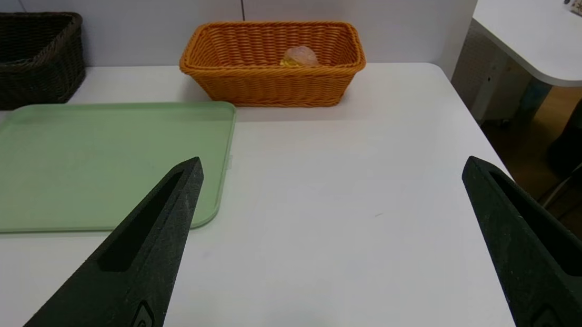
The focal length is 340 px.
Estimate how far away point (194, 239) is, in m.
0.401
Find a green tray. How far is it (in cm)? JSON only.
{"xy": [61, 170], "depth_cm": 48.1}
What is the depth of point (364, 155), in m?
0.506
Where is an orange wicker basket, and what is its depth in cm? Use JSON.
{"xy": [234, 50], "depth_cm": 67.1}
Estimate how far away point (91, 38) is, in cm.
67.0
